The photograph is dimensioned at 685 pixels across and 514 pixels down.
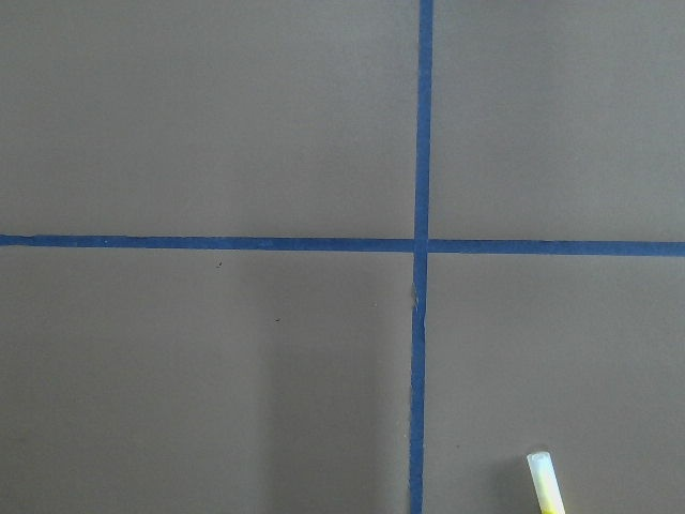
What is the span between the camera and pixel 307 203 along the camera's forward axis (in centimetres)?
38.4

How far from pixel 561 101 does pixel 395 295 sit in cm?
18.5

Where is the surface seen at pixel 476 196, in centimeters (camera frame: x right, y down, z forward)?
(9.9, -4.3, 36.4)

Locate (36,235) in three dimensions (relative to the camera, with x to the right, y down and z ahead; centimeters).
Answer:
(-26.1, -1.7, 42.0)

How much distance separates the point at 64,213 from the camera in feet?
1.367

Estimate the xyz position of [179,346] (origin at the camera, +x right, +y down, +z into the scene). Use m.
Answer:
(-0.132, 0.074, 0.398)

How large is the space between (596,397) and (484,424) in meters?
0.081

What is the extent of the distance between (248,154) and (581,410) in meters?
0.313

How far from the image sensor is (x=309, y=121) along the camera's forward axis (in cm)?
38.5

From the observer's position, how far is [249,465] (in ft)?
1.271

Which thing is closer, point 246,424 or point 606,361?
point 606,361

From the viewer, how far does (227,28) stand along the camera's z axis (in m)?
0.398

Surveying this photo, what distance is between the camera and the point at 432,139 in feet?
1.216

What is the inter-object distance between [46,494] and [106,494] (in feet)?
0.182

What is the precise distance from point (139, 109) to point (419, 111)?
0.750 ft

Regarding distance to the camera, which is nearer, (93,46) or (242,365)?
(242,365)

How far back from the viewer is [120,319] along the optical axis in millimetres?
407

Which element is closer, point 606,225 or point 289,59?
point 606,225

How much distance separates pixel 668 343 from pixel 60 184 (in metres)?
0.487

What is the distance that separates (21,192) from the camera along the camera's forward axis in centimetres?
42.4

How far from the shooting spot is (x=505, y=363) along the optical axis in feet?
1.177
